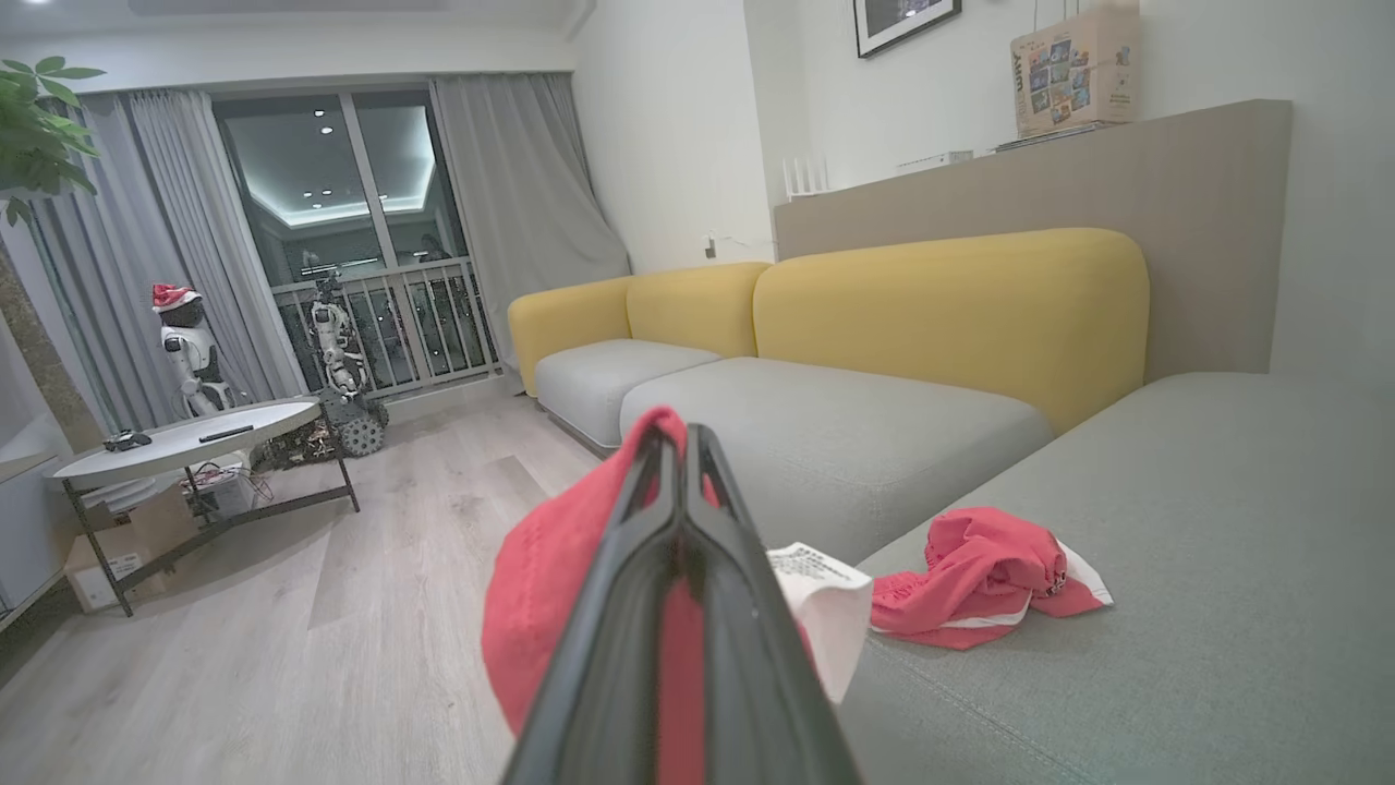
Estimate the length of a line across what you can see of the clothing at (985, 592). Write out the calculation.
Physical size: about 12.7 cm
Edge pixels: (960, 510), (999, 637)
Apparent size = sqrt((999 - 960)^2 + (637 - 510)^2) = 133 px
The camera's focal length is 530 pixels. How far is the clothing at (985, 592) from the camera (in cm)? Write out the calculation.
Depth = focal length * physical size / apparent size = 530 * 12.7 / 133 = 50.6 cm
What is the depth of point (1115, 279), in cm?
104.8
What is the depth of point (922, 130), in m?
1.972
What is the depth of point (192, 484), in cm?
200.3
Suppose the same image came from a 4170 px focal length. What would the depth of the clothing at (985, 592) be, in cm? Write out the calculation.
Depth = focal length * physical size / apparent size = 4170 * 12.7 / 133 = 398.2 cm
